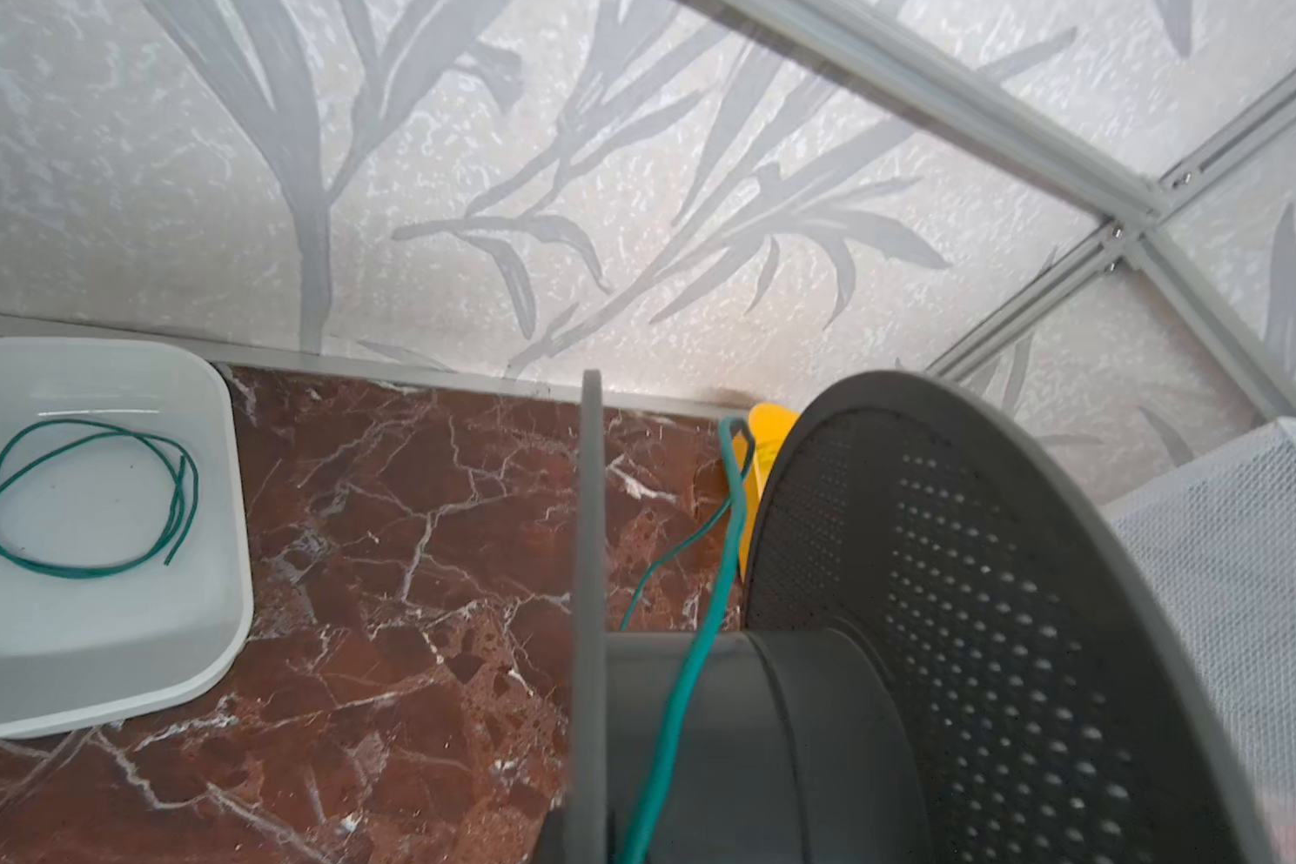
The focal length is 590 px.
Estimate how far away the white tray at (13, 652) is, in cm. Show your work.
Actual size ≈ 24.9 cm
Opposite edges: (62, 338), (62, 730)
Size in the image = 730 - 338 = 392 px
Depth = focal length × actual size / size in the image = 590 × 24.9 / 392 = 37.5 cm
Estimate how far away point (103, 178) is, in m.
0.406
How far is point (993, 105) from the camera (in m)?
0.472
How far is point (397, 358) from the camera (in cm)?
60.9
